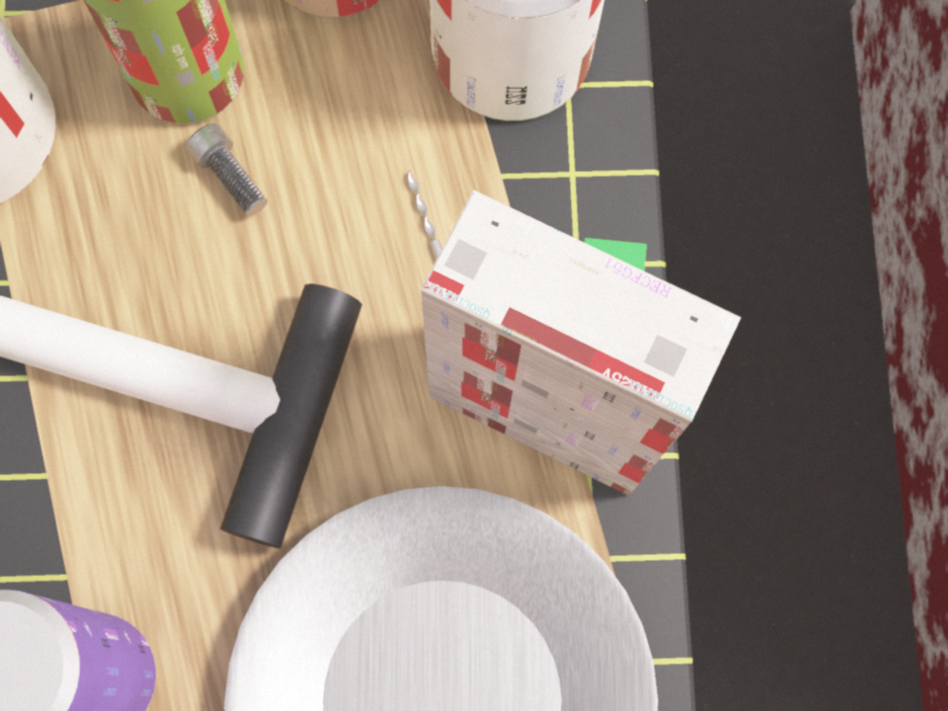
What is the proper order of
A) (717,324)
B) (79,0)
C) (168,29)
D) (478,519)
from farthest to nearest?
(79,0), (478,519), (168,29), (717,324)

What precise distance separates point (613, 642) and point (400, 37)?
29.1 cm

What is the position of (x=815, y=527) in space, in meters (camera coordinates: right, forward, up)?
(0.338, 1.428, -0.171)

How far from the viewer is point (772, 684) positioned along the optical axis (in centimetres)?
139.2

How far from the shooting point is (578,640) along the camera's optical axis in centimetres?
59.6

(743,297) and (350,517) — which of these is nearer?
(350,517)

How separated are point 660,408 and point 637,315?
31mm

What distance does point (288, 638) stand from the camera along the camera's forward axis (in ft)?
1.94

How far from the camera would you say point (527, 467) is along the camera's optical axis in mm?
622

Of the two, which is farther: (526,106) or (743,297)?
(743,297)

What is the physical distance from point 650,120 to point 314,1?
16.2 cm

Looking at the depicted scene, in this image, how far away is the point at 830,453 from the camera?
4.744 ft

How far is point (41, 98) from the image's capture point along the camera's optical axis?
63.0 cm

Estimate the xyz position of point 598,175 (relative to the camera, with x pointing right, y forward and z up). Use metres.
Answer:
(0.057, 0.654, 0.082)

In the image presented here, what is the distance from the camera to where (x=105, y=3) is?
0.54m

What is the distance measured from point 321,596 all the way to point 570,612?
103 millimetres

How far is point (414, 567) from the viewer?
60.5 centimetres
